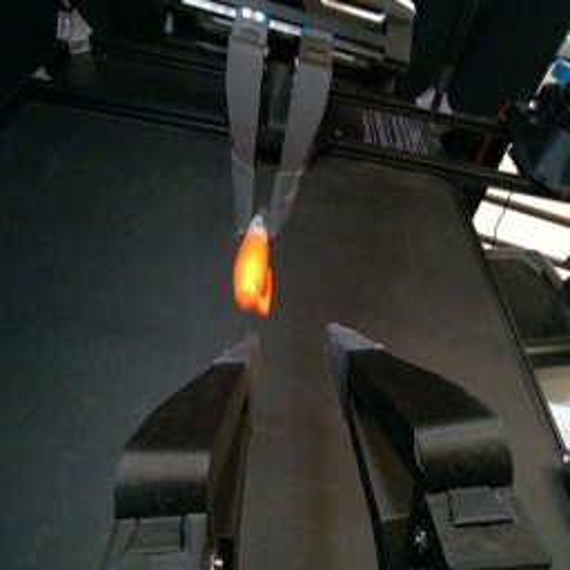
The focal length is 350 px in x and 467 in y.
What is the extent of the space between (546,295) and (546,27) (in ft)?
1.422

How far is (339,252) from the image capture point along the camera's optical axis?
1.594 ft

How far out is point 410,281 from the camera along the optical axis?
480mm

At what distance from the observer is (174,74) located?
0.674 metres

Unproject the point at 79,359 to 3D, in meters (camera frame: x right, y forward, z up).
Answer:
(-0.203, 0.341, -0.052)

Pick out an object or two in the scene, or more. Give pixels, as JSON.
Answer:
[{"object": "orange cap", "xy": [252, 274]}]

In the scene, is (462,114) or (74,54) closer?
(74,54)

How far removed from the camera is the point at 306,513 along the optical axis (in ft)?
0.991

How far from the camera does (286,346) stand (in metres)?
0.390

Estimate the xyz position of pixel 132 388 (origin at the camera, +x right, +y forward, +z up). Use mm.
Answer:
(-147, 335, -72)

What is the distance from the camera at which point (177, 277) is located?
41.4cm

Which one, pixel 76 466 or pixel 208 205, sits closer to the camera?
pixel 76 466

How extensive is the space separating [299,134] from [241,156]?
0.116ft

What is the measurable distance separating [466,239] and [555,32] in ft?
1.521

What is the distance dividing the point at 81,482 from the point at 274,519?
0.534ft

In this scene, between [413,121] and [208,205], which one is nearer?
[208,205]

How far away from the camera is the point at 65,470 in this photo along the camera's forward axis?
28.8cm

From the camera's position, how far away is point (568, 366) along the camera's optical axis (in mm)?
745
